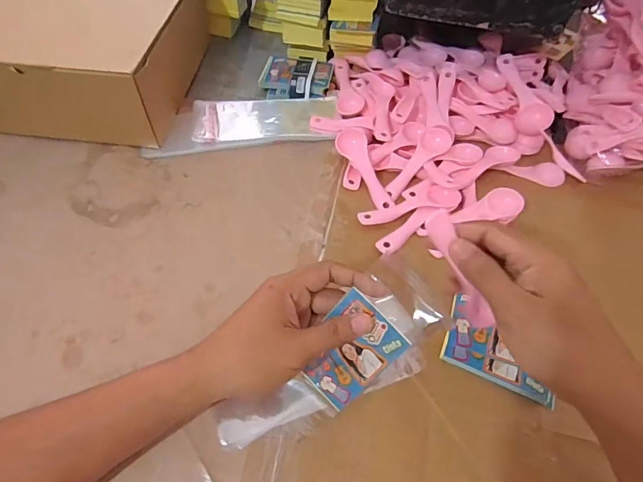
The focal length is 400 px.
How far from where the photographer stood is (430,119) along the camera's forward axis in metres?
0.516

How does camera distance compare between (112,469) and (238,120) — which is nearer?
(112,469)

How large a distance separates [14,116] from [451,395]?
56.0 centimetres

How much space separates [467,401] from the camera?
358 millimetres

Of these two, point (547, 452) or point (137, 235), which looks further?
point (137, 235)

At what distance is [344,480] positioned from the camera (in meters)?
0.323

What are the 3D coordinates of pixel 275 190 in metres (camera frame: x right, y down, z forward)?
(-0.054, -0.058, 0.457)

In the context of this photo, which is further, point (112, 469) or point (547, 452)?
point (547, 452)

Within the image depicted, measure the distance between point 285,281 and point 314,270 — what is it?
0.081ft

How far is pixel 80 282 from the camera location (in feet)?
1.290

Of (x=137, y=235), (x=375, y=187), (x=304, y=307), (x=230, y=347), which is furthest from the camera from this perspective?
(x=375, y=187)

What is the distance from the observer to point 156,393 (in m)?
0.272

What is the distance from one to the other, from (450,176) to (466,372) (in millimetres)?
219

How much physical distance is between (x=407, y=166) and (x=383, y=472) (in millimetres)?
316

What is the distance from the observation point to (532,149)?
530 mm

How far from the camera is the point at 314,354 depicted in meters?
0.295

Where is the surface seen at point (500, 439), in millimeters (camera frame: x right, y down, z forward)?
(148, 166, 347)

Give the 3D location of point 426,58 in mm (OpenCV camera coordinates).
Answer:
(145, -255, 571)

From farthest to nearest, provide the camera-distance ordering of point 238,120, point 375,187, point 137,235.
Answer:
1. point 238,120
2. point 375,187
3. point 137,235

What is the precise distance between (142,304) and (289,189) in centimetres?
20.2

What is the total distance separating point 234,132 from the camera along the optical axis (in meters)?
0.504

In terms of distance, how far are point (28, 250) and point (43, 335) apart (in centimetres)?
11.4

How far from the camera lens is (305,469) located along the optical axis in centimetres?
32.3
